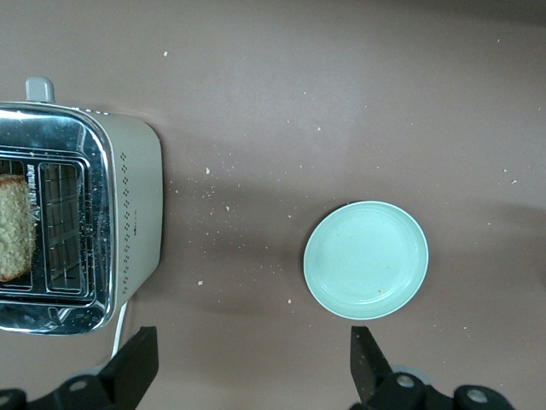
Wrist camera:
The fingertips lie closer to one of the mint-green plate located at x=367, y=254 and the toaster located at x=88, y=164: the toaster.
The gripper's vertical error to the slice, expressed in its own frame, is 0.016 m up.
Depth-wise, along the approach, the slice lies in front of the fingers by 0.174 m.
Relative to the jaws, the side-to-side position of the slice is 0.255 m to the left.
